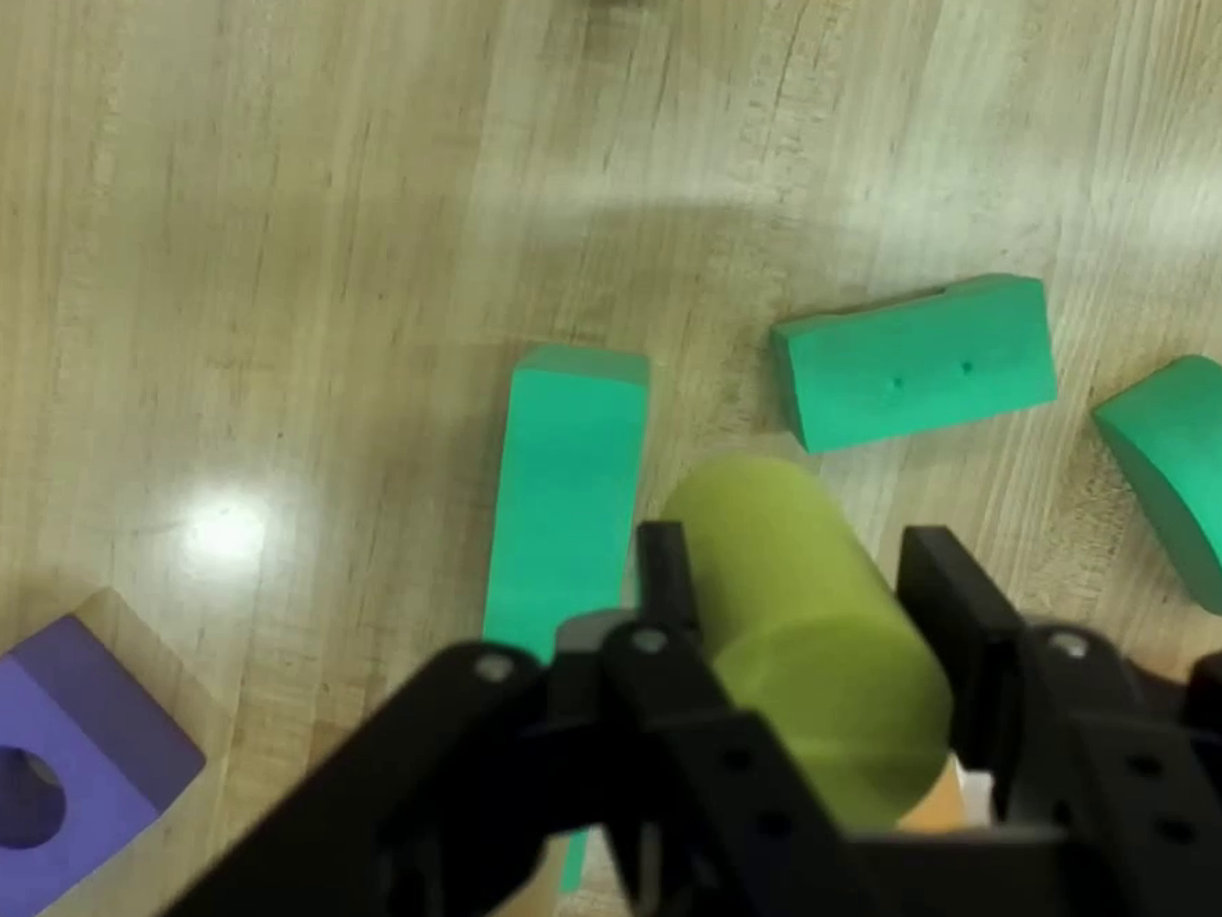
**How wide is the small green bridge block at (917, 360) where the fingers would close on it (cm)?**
3.9 centimetres

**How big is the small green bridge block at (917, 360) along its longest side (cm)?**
7.8 centimetres

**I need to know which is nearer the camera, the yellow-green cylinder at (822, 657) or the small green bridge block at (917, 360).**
the yellow-green cylinder

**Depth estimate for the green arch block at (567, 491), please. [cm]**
27.2 centimetres

